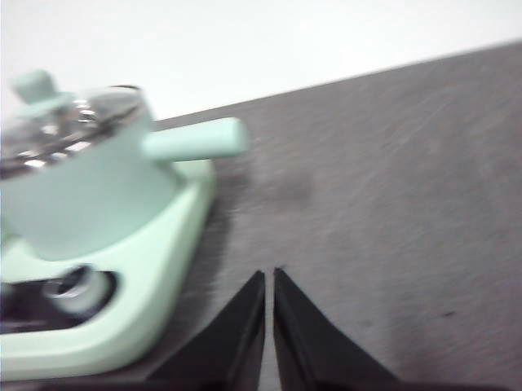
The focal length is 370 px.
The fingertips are 130 millimetres off the tabletop.
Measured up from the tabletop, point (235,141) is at 108 millimetres.
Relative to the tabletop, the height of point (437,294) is 0 millimetres.
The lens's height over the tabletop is 219 millimetres.
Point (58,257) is 56 millimetres above the tabletop.
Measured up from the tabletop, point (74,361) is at 41 millimetres.
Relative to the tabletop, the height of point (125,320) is 52 millimetres.
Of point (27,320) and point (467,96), point (27,320) is higher.
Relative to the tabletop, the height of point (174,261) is 42 millimetres.
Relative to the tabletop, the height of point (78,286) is 71 millimetres.
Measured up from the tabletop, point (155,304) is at 42 millimetres.
